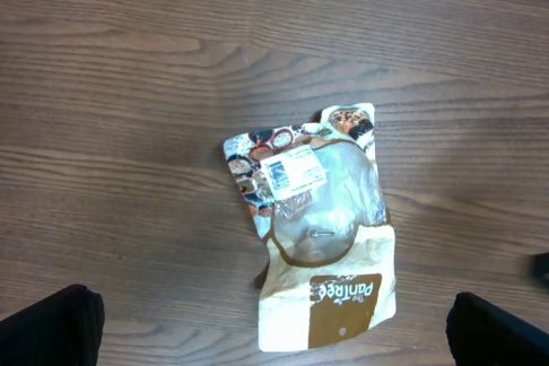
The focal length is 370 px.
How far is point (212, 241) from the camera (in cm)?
36.7
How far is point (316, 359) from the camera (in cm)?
38.0
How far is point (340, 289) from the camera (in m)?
0.326
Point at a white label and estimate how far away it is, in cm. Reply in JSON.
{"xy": [295, 173], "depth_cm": 31.7}
